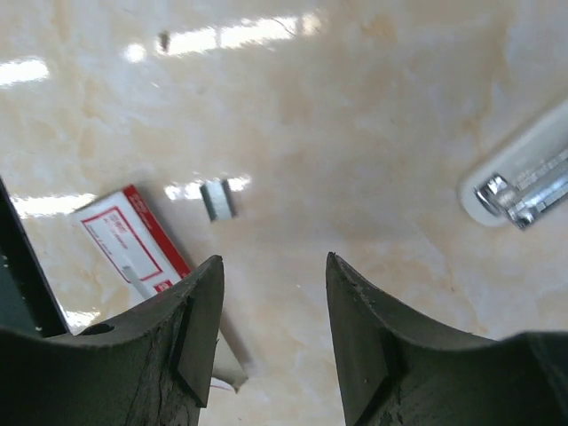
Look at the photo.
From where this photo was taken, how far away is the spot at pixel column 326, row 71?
0.157 m

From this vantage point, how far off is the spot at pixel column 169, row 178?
0.185 m

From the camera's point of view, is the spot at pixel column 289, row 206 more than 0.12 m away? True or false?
true

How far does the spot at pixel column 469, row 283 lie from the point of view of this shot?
0.194 m

